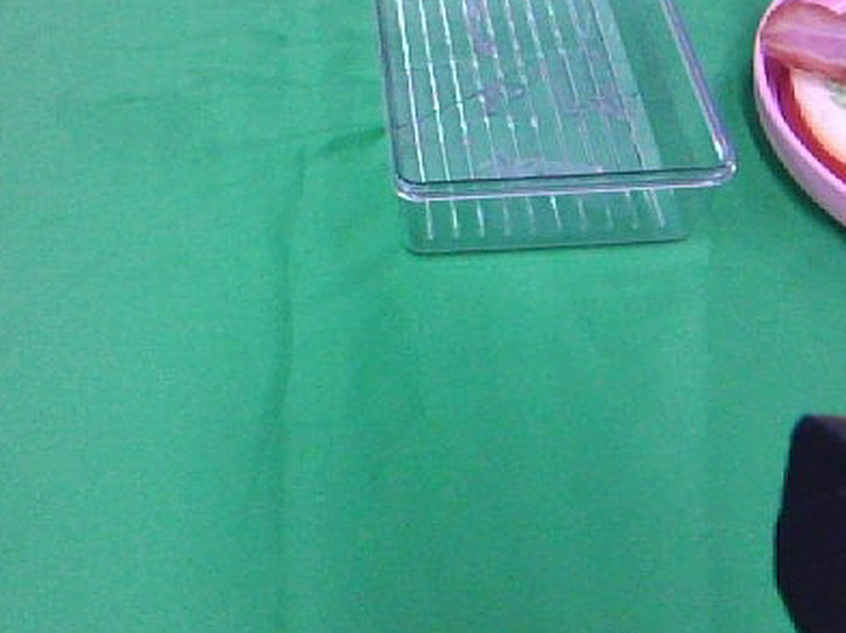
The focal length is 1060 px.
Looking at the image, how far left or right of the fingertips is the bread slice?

right by 208 mm

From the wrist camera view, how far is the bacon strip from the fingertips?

~432 mm

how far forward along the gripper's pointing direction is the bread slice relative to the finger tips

~335 mm

